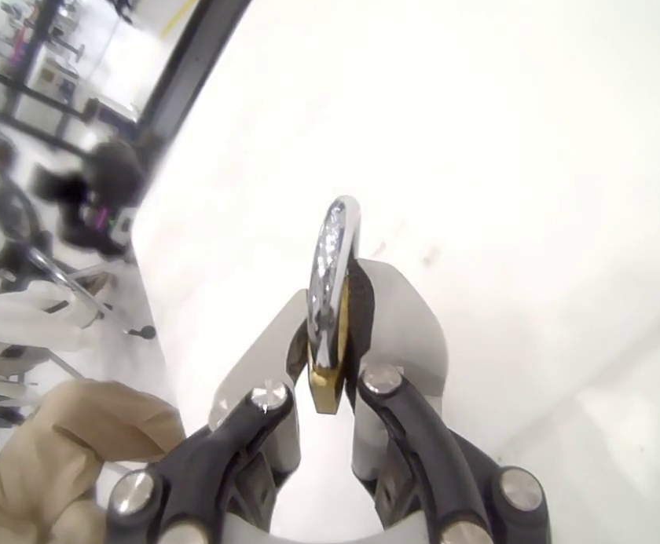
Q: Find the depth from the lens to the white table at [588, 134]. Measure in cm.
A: Somewhere near 13.9 cm.
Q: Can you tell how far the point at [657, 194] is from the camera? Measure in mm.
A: I'd estimate 119 mm.
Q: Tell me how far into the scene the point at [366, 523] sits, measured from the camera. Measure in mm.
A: Approximately 154 mm.
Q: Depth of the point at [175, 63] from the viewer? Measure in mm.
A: I'd say 1164 mm.
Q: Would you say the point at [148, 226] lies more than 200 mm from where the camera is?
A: yep
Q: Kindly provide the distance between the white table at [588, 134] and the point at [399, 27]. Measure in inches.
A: It comes to 5.6 in.
